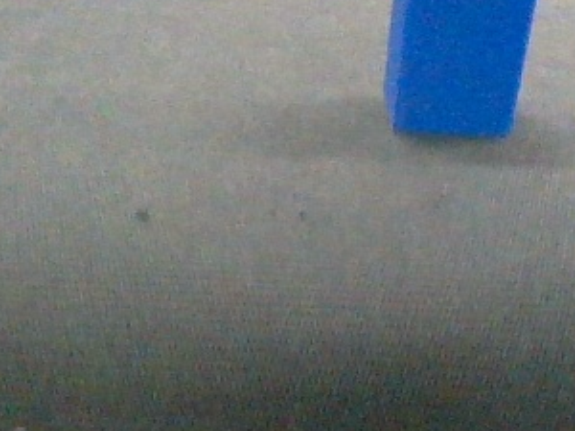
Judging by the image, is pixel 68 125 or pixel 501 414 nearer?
pixel 501 414

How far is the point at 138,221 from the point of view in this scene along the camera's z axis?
9.17 inches

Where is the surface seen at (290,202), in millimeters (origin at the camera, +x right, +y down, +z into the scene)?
(1, -4, 246)

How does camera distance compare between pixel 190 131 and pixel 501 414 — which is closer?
pixel 501 414

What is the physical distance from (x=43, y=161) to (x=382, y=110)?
0.448 feet

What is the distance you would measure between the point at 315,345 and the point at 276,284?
2.1 cm

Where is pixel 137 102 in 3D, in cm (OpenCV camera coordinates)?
(-6.1, -4.6, 32.6)

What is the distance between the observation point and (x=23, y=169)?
26.3 cm

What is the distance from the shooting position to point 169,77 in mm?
358

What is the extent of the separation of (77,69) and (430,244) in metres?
0.211

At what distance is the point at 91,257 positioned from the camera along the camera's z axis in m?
0.216

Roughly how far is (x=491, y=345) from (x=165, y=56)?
0.249 metres

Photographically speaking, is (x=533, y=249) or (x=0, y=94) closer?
(x=533, y=249)

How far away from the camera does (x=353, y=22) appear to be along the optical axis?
47.2cm

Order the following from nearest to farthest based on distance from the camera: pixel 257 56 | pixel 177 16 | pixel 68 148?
pixel 68 148 < pixel 257 56 < pixel 177 16

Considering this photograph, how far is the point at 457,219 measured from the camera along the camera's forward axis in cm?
23.8

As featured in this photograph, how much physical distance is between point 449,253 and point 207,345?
0.242ft

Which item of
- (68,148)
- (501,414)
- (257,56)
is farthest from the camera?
(257,56)

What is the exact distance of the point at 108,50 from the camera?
0.398m

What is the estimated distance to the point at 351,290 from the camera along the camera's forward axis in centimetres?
21.0

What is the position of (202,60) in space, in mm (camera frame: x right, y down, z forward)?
(-41, -75, 387)

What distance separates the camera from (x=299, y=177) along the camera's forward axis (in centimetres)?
26.2

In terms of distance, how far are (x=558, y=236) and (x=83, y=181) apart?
150 millimetres
